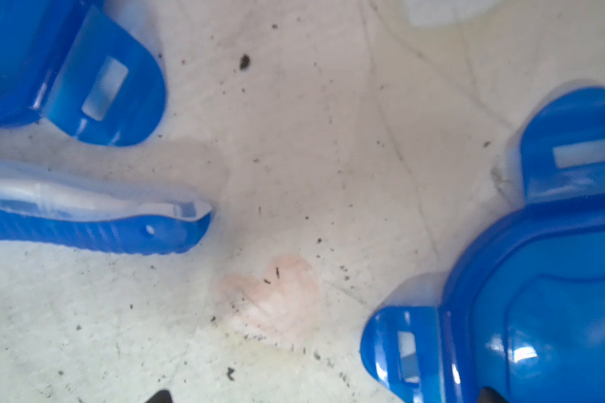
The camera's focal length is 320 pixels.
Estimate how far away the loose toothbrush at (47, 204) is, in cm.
9.3
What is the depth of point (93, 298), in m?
0.118
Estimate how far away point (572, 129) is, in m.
0.085
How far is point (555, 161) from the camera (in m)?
0.086
